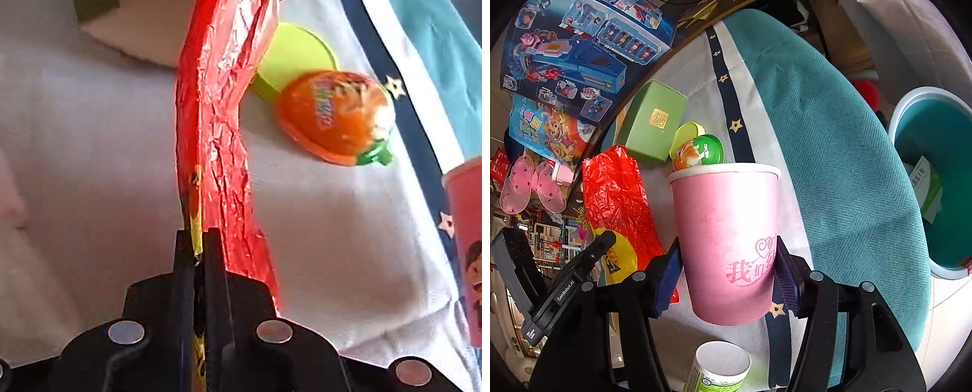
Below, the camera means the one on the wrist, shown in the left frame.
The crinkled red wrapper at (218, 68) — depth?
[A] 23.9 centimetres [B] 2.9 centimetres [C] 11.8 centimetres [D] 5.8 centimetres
[C]
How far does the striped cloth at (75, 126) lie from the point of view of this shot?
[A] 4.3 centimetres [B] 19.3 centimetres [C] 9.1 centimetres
[B]
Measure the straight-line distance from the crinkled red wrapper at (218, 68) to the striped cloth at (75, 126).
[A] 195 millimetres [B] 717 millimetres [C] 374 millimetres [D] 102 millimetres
[D]
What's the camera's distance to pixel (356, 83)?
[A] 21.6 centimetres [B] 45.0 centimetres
[A]
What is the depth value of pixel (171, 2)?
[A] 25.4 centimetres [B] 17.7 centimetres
[B]
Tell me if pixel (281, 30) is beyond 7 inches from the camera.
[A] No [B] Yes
[B]
